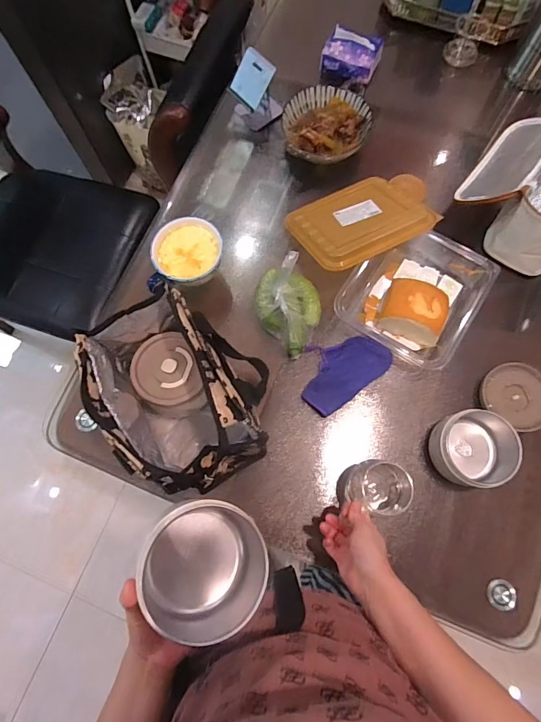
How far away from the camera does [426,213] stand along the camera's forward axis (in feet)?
2.321

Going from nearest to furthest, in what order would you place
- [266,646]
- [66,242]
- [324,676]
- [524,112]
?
1. [324,676]
2. [266,646]
3. [524,112]
4. [66,242]

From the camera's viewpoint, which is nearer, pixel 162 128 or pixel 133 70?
pixel 162 128

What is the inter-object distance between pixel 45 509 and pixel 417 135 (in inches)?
65.71

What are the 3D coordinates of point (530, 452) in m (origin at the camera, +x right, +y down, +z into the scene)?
(0.444, 0.156, 0.683)

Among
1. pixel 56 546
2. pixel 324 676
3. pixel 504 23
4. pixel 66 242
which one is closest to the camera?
pixel 324 676

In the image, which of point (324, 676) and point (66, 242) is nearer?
point (324, 676)

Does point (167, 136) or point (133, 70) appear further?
point (133, 70)

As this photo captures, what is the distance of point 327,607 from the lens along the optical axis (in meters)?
0.460

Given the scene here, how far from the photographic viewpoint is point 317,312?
0.722 m

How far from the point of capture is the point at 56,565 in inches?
51.28

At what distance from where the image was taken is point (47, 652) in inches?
48.35

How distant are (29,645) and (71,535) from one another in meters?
0.322

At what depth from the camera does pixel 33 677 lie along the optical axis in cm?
120.8

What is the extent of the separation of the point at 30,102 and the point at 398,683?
6.550 feet

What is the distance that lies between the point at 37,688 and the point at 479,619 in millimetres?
1317

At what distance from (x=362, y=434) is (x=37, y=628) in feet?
4.113

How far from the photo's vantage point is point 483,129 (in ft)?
3.355

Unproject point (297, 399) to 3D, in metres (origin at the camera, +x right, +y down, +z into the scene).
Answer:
(0.049, 0.071, 0.732)

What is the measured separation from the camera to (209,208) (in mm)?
898

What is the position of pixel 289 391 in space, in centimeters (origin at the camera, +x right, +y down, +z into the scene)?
(3.5, 5.6, 74.2)

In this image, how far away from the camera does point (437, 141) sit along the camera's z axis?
113.7 centimetres

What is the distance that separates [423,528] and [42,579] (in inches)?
48.73
